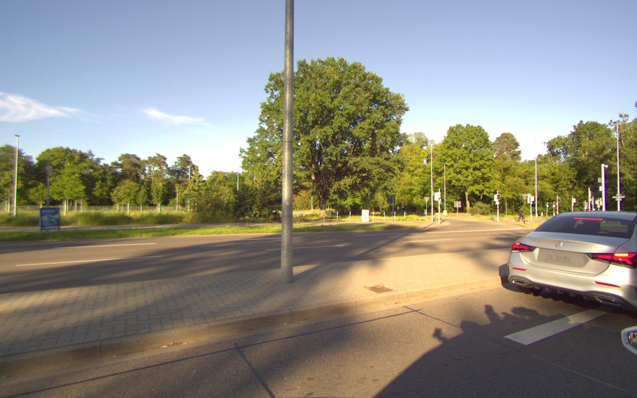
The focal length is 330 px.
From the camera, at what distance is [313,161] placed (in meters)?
43.4

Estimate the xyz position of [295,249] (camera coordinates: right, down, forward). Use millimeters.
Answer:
(-778, 1416, 10044)

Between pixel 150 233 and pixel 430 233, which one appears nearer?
pixel 150 233

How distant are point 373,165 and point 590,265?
113 feet

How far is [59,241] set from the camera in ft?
38.1

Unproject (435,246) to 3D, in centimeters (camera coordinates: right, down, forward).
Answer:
(391, 148, 1110)

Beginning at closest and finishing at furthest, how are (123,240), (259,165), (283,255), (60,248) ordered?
1. (283,255)
2. (60,248)
3. (123,240)
4. (259,165)

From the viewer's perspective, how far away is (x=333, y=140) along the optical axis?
42021 millimetres

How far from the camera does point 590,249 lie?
4.09m

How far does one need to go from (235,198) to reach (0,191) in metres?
40.8

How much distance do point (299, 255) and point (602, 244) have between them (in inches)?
246

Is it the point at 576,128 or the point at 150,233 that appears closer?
the point at 150,233

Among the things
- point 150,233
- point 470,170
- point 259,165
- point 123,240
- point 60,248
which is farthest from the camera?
point 470,170

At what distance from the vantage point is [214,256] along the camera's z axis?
8489 mm

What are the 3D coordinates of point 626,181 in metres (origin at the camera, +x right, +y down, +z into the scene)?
(56.63, -3.48, 60.46)

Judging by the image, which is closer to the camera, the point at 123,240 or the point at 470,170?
the point at 123,240

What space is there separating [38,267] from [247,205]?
64.5ft

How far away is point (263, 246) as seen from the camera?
10670 millimetres

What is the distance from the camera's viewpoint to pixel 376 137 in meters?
38.4

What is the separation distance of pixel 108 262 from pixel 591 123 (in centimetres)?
9918

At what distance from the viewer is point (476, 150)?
7347 cm

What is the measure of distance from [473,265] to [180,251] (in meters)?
7.66

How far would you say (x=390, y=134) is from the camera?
1603 inches
